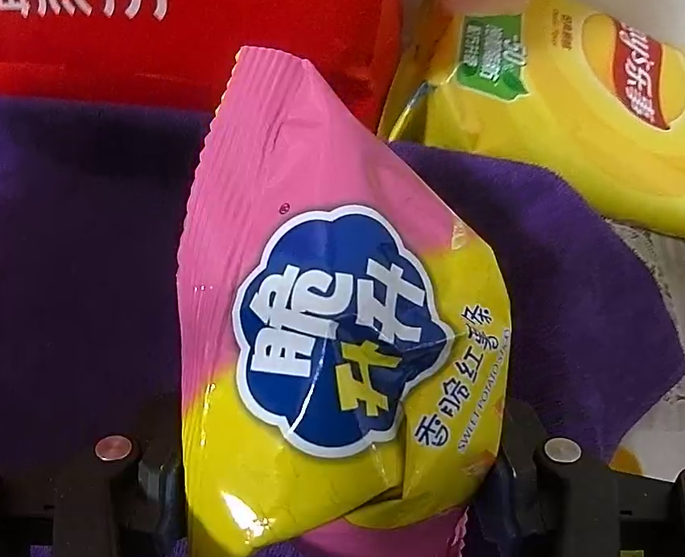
**Does point <593, 116> sit beyond the 300 millimeters mark from the camera?**
no

**Does point <33, 220> sit beyond the 90 millimeters mark from the camera?**
yes

**Does point <352, 496> sit beyond the 50 millimeters mark from the camera?**
yes

**Does point <401, 522> sit beyond the 37 millimeters mark from the camera?**
yes

